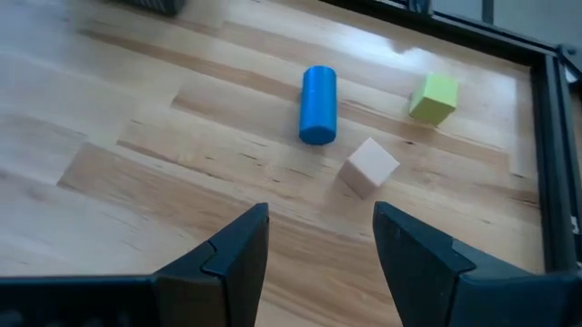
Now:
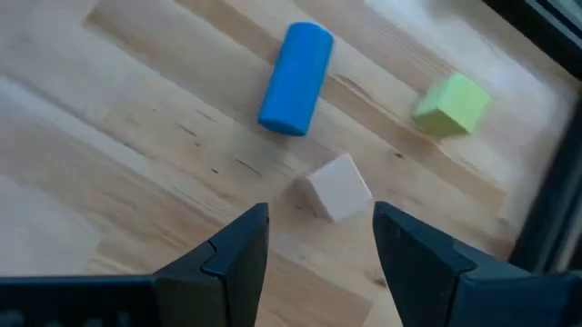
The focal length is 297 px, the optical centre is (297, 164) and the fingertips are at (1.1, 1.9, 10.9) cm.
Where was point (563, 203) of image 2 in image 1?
[556, 152]
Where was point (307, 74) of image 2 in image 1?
[325, 94]
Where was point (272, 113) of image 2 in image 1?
[308, 123]
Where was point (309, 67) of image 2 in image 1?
[325, 90]
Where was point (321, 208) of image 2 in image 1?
[365, 181]
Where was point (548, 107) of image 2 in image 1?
[510, 87]
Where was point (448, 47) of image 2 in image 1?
[416, 66]
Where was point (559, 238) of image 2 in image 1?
[571, 181]
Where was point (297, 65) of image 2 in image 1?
[317, 90]
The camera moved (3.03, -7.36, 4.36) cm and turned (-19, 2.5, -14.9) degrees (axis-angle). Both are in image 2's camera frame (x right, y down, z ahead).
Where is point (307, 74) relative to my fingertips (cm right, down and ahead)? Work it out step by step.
Same point in image 1: (325, 94)
Lens distortion: small
With the camera's turn undone = (325, 94) rotated by (19, -2.5, 14.9) degrees = (349, -12)
Shift in y = -12 - 74 = -86 px
Pixels from centre = -12 - 164 = -176 px
Depth = (focal length · move down - pixels from centre · move ahead) / shift = (297 · (-7.36) - (-176) · 4.36) / (-86) = (-2185.92 - (-767.36)) / (-86) = -1418.56 / (-86) = 16.5 cm
Right of the camera = (x - centre x) · depth / focal length = (307 - 297) · 16.5 / 297 = 0.6 cm
Down from the camera = (y - centre y) · depth / focal length = (74 - 164) · 16.5 / 297 = -5.0 cm
From the fingertips = (right, down, depth) - fingertips = (0.6, -5.0, 16.5) - (1.1, 1.9, 10.9) = (-0.5, -6.9, 5.6) cm
Between the fingers? no
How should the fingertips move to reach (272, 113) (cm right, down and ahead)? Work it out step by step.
Same point in image 1: (308, 123)
Lens distortion: small
With the camera's turn undone = (308, 123) rotated by (19, -2.5, 14.9) degrees = (321, 18)
Shift in y = 18 - 113 = -95 px
Pixels from centre = 18 - 164 = -146 px
Depth = (focal length · move down - pixels from centre · move ahead) / shift = (297 · (-7.36) - (-146) · 4.36) / (-95) = (-2185.92 - (-636.56)) / (-95) = -1549.36 / (-95) = 16.3 cm
Right of the camera = (x - centre x) · depth / focal length = (272 - 297) · 16.3 / 297 = -1.4 cm
Down from the camera = (y - centre y) · depth / focal length = (113 - 164) · 16.3 / 297 = -2.8 cm
From the fingertips = (right, down, depth) - fingertips = (-1.4, -2.8, 16.3) - (1.1, 1.9, 10.9) = (-2.5, -4.7, 5.4) cm
Between the fingers? no
